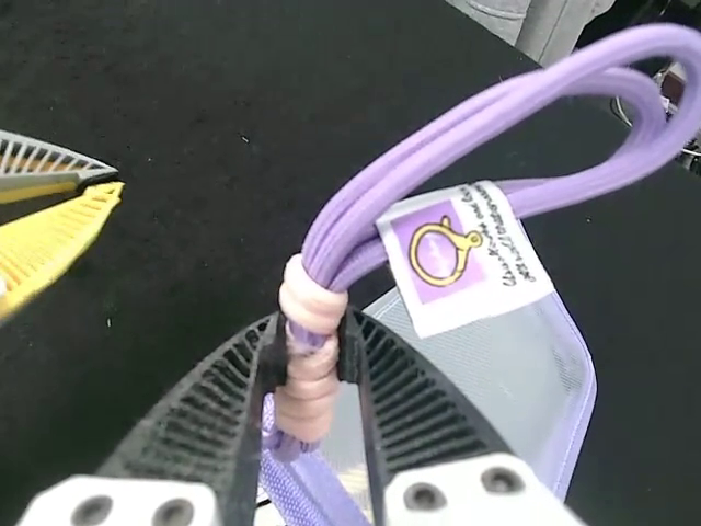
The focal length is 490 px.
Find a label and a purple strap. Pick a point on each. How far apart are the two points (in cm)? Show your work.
Label: pixel (466, 265), depth ≈ 10.8 cm
Purple strap: pixel (342, 249), depth ≈ 11.3 cm
Gap across the image ≈ 2.7 cm
Depth gap = 11.3 - 10.8 = 0.5 cm
Straight-line distance = sqrt(gap across the image^2 + depth gap^2) = sqrt(2.7^2 + 0.5^2) = 2.7 cm
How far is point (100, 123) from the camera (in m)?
0.311
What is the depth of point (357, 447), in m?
0.259
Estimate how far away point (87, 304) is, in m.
0.265
